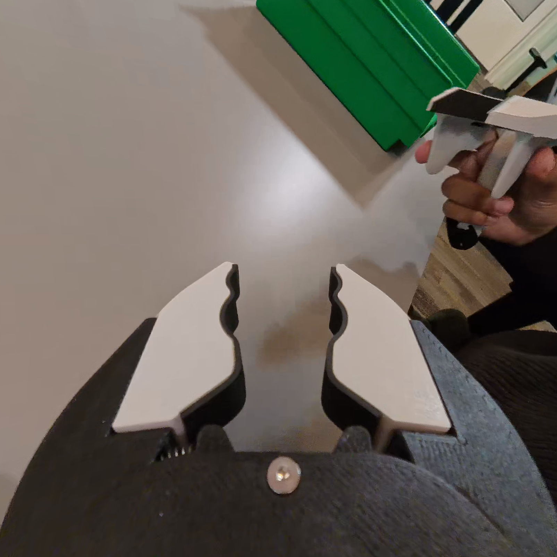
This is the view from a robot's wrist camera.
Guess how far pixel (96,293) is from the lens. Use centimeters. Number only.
15.4
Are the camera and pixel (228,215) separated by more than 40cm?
Nope.
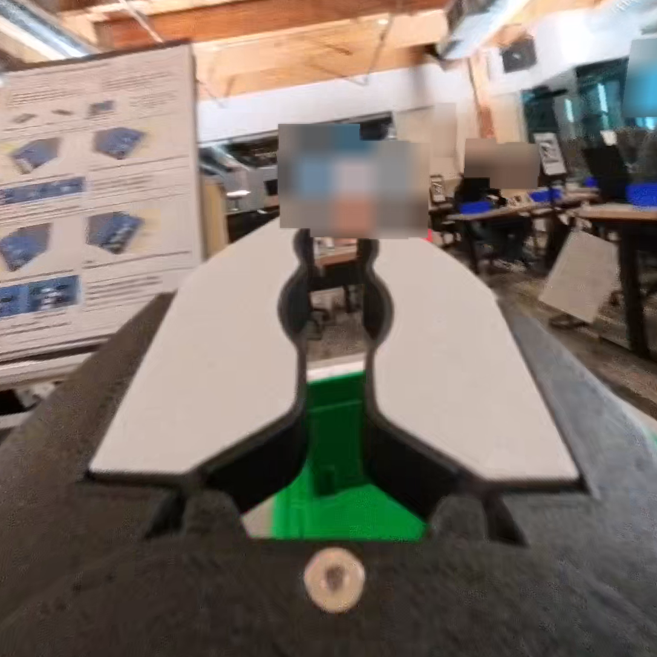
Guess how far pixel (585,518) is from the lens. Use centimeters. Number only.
6.5
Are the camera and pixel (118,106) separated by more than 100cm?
Nope.
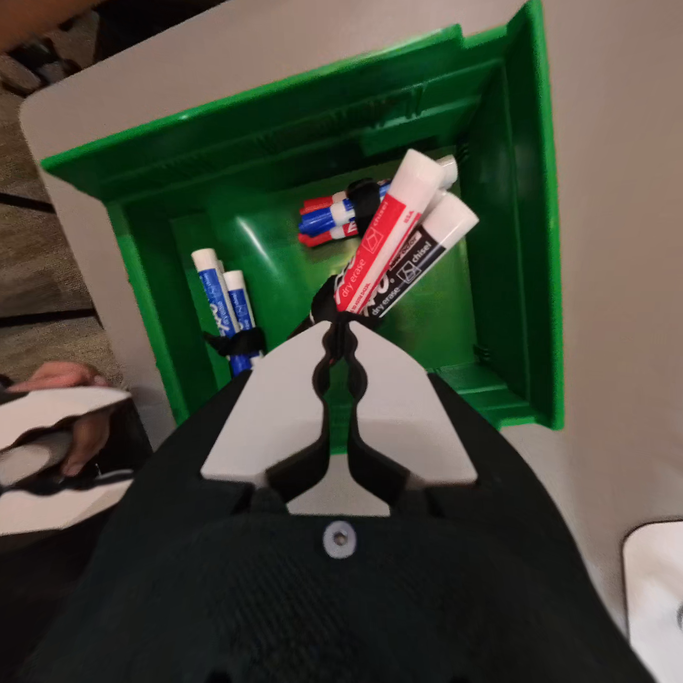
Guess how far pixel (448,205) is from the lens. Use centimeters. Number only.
12.4
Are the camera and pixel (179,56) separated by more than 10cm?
Yep.
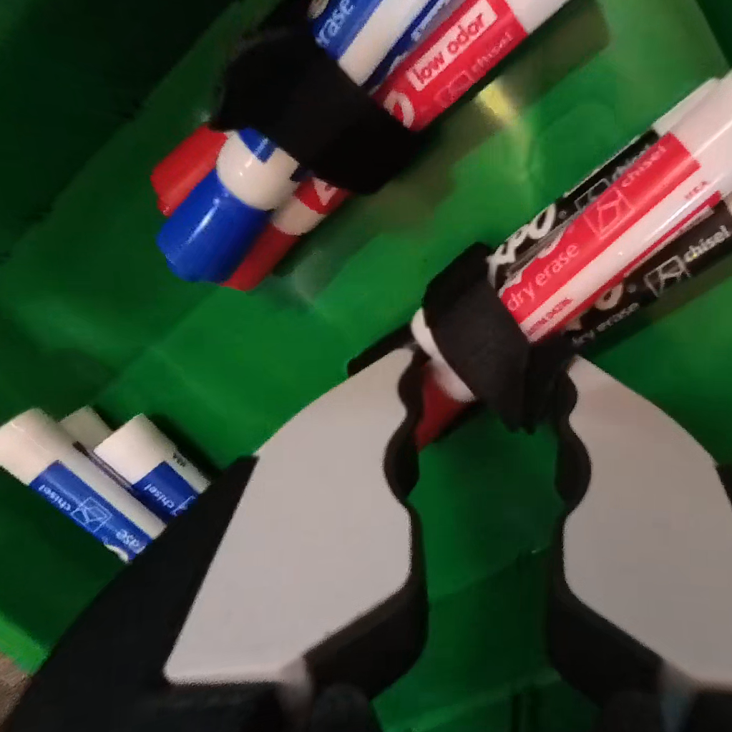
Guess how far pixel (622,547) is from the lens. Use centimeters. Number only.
7.2
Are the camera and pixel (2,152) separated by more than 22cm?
Nope.
